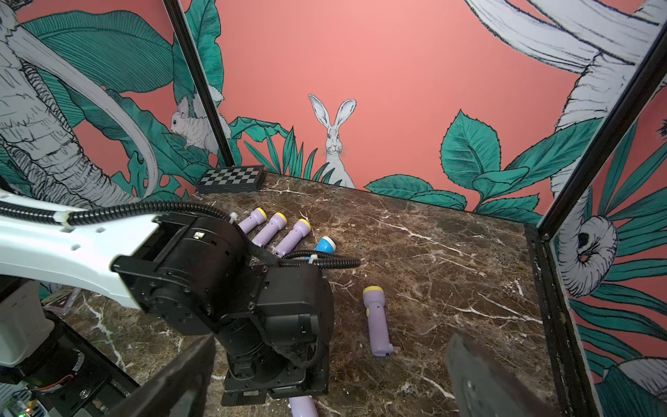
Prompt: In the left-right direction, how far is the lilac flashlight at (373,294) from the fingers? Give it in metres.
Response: My estimate is 0.088 meters to the right.

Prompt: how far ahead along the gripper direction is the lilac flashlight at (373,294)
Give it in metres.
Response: I'd say 0.308 meters.

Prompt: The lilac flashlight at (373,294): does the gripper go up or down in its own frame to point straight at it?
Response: Move down.

